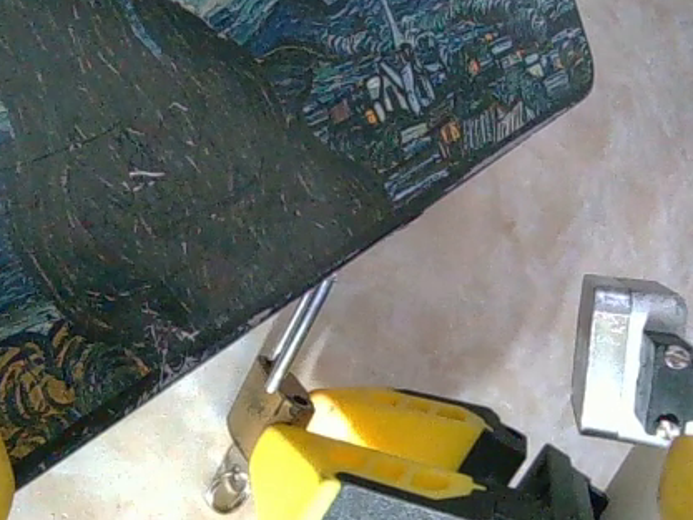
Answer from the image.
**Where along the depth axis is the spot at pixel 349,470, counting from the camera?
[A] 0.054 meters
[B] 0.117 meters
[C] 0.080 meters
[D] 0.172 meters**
[D]

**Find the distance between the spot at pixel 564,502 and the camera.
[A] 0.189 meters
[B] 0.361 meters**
[A]

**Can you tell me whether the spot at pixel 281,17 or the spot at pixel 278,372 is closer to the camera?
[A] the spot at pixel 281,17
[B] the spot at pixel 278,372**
[A]

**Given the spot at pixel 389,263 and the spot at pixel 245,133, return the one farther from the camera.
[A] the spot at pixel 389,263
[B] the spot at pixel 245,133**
[A]

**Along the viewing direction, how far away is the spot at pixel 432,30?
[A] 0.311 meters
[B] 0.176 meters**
[B]

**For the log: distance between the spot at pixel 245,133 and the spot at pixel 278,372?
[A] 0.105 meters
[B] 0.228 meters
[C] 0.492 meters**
[A]

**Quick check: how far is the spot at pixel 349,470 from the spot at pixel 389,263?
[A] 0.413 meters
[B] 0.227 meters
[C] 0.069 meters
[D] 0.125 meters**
[D]

